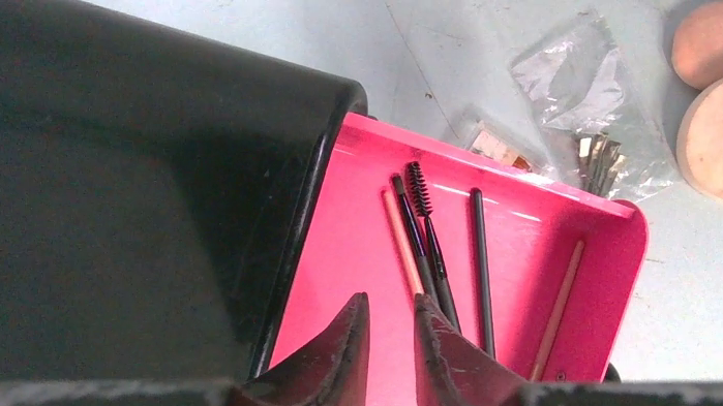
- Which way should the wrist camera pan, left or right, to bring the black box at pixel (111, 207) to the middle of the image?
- Left.
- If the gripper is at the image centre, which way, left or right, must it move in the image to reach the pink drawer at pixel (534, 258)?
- Right.
